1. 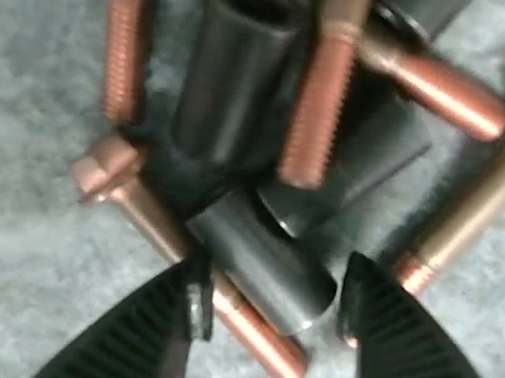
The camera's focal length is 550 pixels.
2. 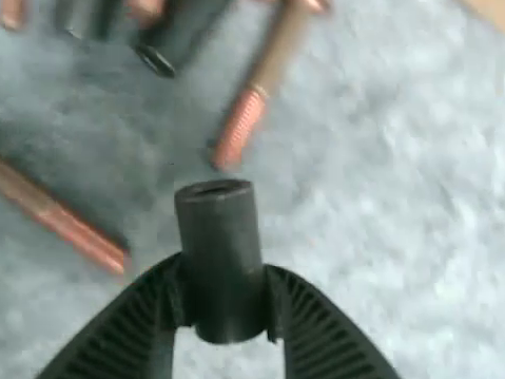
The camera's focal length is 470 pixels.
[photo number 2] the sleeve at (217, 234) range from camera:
10.3 cm
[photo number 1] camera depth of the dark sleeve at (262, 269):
11.2 cm
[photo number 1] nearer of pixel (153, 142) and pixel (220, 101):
pixel (220, 101)
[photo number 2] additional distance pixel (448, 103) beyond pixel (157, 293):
6.5 cm
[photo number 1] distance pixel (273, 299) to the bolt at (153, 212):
3.1 cm
